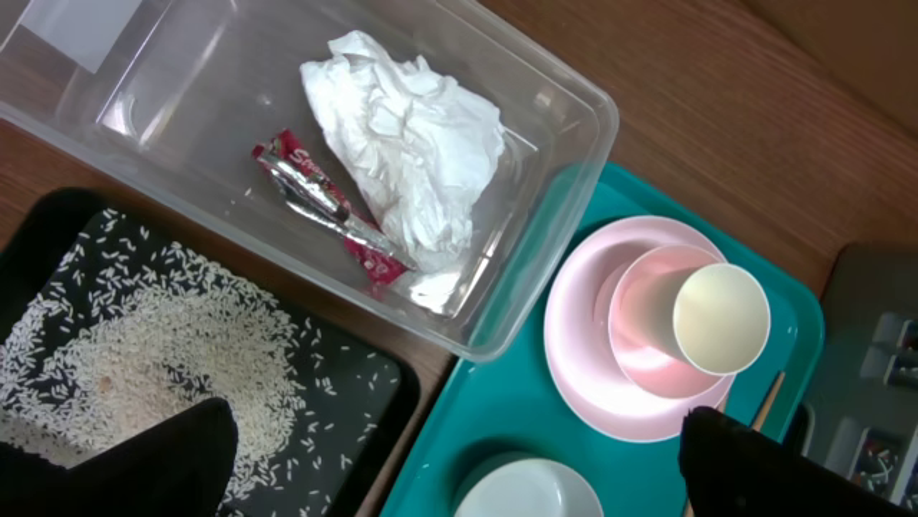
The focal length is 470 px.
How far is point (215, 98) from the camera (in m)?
0.33
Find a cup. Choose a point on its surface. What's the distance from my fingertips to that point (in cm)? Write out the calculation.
Where the fingertips would meet: at (457, 425), depth ~ 9.5 cm
Cup: at (696, 313), depth ~ 32.7 cm
Ahead = object depth - fingertip depth = 32.7 - 9.5 = 23.2 cm
Right of the fingertips ~ 16.6 cm
Down from the fingertips ~ 0.4 cm
Total distance = sqrt(ahead**2 + right**2 + down**2) = sqrt(23.2**2 + 16.6**2 + 0.4**2) = 28.5 cm
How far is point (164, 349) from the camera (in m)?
0.33
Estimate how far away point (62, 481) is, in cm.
6.0
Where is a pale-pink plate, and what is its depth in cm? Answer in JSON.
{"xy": [633, 415], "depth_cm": 39.4}
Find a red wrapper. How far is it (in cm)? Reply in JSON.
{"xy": [383, 267], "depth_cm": 34.3}
